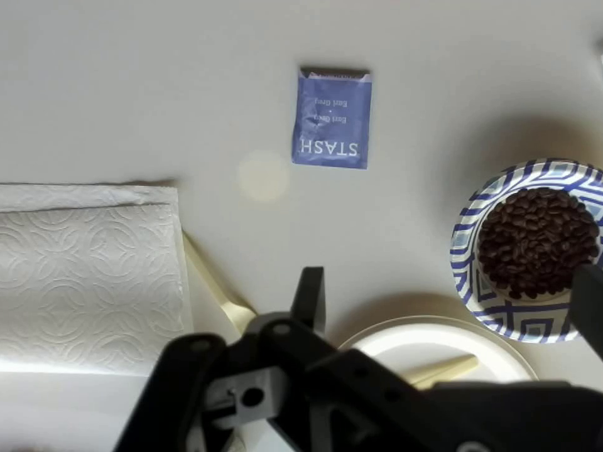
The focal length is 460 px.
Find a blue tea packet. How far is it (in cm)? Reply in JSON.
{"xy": [333, 118], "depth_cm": 38.6}
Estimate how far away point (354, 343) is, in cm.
42.1
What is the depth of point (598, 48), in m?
0.356
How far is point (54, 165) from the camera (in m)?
0.422
